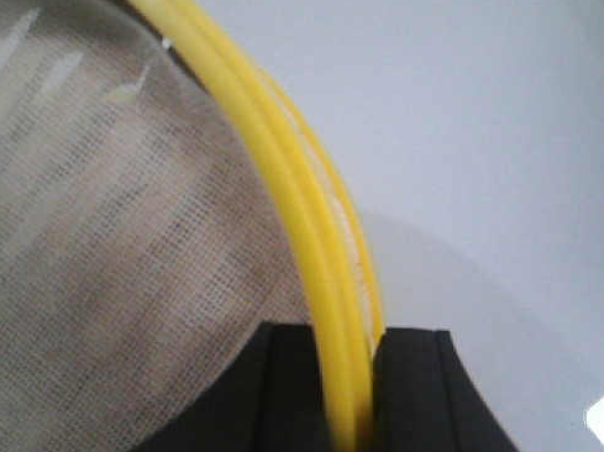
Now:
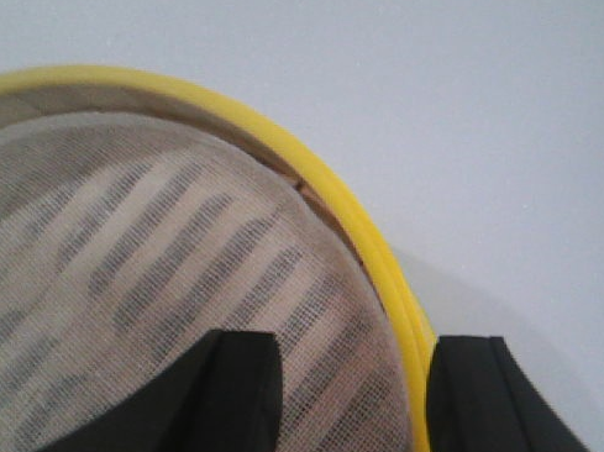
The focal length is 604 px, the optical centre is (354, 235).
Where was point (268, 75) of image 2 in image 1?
hidden
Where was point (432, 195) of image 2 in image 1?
[351, 151]
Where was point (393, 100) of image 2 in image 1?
[314, 58]
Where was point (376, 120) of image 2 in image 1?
[296, 77]
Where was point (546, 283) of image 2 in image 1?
[457, 234]
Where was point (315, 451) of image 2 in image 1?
hidden
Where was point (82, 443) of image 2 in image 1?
on the gripper
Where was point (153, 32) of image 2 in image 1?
out of view
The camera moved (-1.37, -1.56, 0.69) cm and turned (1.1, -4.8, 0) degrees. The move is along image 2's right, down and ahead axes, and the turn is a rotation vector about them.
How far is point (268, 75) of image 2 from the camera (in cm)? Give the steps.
Same point in image 1: hidden, so can't triangulate
Depth ~ 30.5 cm
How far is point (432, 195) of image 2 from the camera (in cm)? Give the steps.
Same point in image 1: (351, 151)
Lens distortion: small
With the camera's turn undone = (351, 151) rotated by (-1.1, 4.8, 0) degrees = (402, 163)
Shift in y = 163 - 195 = -32 px
Pixels from centre = 163 - 235 = -72 px
Depth = (focal length * move down - pixels from centre * move ahead) / shift = (604 * (-1.56) - (-72) * 0.69) / (-32) = (-942.24 - (-49.68)) / (-32) = -892.56 / (-32) = 27.9 cm
